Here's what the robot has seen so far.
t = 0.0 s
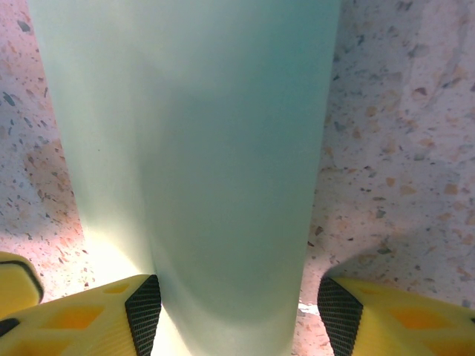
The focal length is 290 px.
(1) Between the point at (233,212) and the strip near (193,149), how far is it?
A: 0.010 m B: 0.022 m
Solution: B: 0.022 m
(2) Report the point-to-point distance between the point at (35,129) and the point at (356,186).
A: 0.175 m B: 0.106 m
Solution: B: 0.106 m
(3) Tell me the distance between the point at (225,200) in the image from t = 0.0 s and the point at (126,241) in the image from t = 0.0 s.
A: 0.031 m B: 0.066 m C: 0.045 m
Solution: C: 0.045 m
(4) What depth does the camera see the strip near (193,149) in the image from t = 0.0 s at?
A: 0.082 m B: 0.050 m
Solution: A: 0.082 m
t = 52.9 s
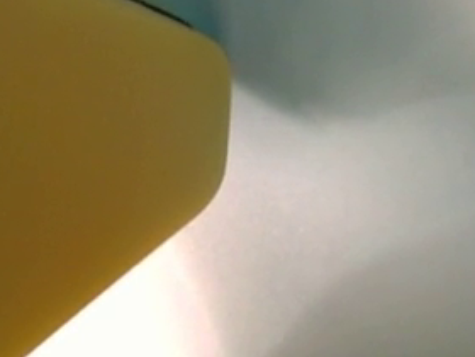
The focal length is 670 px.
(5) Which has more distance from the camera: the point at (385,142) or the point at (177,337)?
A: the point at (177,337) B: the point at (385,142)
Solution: A: the point at (177,337)
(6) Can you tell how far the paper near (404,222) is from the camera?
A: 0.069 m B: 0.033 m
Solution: A: 0.069 m
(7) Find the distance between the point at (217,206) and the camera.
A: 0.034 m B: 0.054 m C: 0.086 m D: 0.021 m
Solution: C: 0.086 m
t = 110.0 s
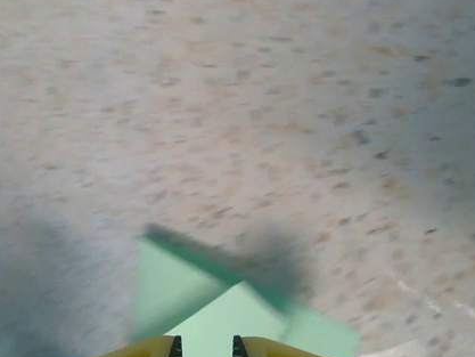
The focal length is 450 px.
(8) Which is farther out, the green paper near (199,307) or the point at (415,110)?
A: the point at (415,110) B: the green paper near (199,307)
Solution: B: the green paper near (199,307)
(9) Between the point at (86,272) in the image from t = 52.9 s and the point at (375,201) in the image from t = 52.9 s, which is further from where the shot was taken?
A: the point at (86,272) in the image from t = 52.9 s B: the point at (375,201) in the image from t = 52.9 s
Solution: B: the point at (375,201) in the image from t = 52.9 s
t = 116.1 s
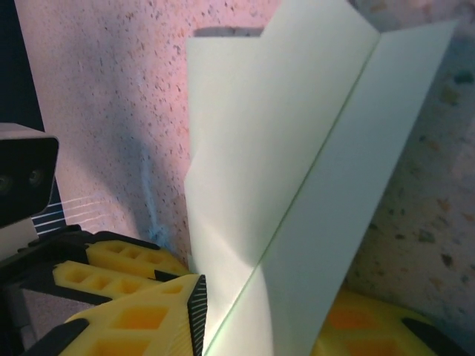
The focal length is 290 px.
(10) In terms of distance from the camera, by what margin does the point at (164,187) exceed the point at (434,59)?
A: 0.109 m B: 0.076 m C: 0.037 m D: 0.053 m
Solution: A: 0.109 m
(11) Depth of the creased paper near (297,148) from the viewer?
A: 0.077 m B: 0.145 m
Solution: A: 0.077 m
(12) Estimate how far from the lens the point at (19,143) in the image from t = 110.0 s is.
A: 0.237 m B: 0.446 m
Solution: A: 0.237 m
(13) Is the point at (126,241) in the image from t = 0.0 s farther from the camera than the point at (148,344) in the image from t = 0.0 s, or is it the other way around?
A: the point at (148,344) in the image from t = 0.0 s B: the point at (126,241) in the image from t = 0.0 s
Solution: B: the point at (126,241) in the image from t = 0.0 s
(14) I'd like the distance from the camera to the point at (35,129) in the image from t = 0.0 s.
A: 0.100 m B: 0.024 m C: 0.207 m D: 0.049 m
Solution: A: 0.100 m
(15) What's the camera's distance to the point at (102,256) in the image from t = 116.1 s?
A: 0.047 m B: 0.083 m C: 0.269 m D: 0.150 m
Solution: D: 0.150 m
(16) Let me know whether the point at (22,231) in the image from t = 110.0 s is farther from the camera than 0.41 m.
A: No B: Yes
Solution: A: No
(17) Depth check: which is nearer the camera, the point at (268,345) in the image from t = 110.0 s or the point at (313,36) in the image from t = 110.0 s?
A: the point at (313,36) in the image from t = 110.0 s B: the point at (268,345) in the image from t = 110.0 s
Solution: B: the point at (268,345) in the image from t = 110.0 s
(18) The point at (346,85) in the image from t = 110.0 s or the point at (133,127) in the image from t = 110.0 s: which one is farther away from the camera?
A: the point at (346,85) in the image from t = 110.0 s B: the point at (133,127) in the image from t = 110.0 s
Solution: B: the point at (133,127) in the image from t = 110.0 s
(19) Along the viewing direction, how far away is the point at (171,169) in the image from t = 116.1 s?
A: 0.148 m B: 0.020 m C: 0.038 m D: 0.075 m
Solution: A: 0.148 m
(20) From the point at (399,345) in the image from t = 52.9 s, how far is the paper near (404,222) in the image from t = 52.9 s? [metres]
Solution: 0.014 m
